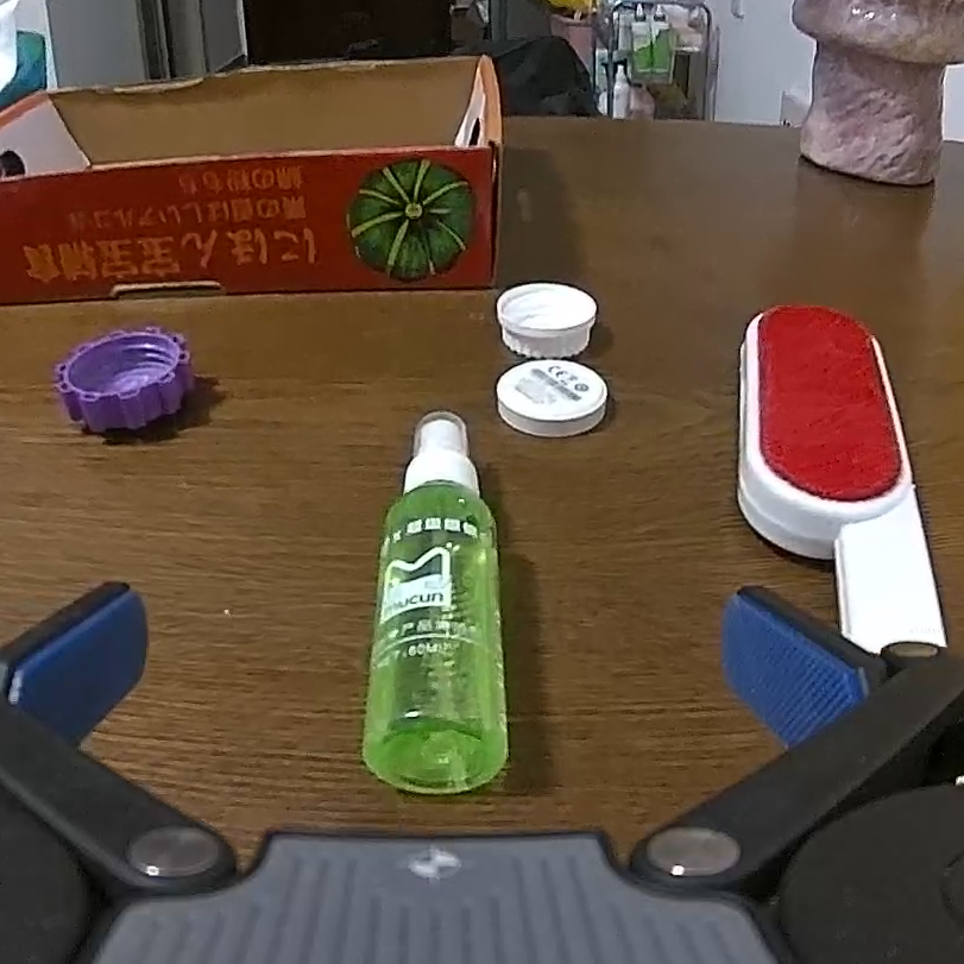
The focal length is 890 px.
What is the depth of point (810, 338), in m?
0.31
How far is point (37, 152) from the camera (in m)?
0.56
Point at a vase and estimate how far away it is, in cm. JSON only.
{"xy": [888, 14], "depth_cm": 49.3}
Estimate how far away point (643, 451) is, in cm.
30.8
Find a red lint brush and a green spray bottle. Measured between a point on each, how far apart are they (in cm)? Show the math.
Red lint brush: at (829, 454), depth ≈ 25.3 cm
Green spray bottle: at (442, 638), depth ≈ 19.6 cm
Gap across the image ≈ 12.4 cm
Depth gap = 25.3 − 19.6 = 5.7 cm
Distance = √(gap across the image² + depth gap²) = √(12.4² + 5.7²) = 13.6 cm
